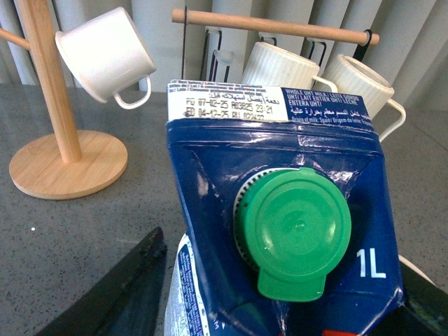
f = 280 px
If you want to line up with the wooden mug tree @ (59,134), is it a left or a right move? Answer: Left
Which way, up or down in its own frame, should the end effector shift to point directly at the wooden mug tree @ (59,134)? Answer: Down
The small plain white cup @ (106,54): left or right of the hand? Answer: Left
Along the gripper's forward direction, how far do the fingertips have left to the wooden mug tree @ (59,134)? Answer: 206 millimetres
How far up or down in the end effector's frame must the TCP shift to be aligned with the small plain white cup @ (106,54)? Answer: 36 millimetres up
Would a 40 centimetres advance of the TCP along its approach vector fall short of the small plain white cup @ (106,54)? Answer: No
